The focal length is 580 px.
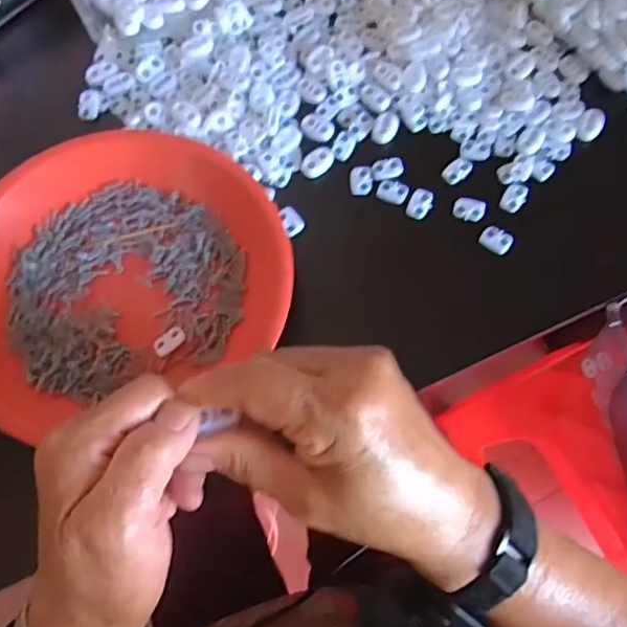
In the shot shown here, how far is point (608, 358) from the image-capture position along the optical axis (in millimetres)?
586

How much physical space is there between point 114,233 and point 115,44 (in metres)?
0.147

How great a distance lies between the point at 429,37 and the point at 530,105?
0.084 metres

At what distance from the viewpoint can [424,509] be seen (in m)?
0.235

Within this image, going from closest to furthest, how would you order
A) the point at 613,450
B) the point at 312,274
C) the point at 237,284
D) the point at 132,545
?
1. the point at 132,545
2. the point at 237,284
3. the point at 613,450
4. the point at 312,274

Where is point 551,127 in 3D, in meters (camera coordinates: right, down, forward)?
(0.161, -0.126, 0.385)

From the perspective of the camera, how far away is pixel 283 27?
0.424m

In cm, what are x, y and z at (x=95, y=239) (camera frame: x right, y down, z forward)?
(-13.6, -4.7, 37.9)

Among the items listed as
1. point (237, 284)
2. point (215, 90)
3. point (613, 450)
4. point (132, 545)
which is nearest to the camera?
point (132, 545)

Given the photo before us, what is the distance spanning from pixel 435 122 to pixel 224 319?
0.644 ft

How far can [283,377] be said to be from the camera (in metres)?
0.225

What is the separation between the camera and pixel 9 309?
362mm

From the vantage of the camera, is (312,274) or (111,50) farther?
(312,274)

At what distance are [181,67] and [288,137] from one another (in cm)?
9.4

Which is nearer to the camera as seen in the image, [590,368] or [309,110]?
[309,110]

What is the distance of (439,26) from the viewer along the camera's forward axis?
0.402 m

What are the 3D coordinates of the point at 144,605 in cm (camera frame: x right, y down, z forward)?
(-6.4, 11.3, 22.6)

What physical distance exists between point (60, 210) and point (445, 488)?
29.1 cm

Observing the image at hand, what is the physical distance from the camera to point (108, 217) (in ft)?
1.256

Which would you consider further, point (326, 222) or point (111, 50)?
point (326, 222)

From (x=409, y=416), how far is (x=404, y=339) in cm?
41.5

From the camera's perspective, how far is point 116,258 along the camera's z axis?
373 mm

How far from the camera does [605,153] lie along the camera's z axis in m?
0.488
